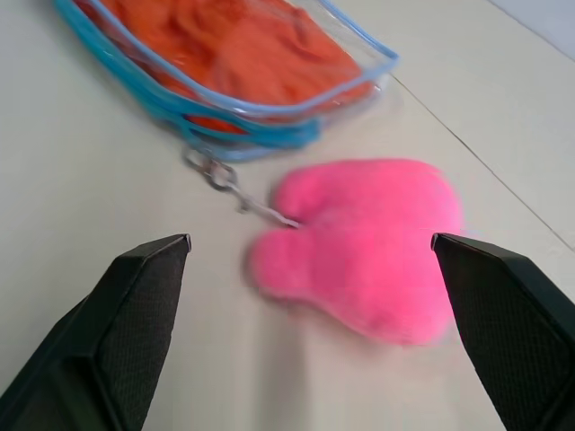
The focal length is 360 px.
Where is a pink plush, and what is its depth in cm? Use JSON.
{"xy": [360, 260], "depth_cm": 14.5}
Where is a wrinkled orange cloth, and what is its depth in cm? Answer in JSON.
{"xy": [258, 51], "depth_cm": 23.8}
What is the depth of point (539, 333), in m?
0.061
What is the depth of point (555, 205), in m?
0.274
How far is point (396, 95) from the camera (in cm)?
30.5
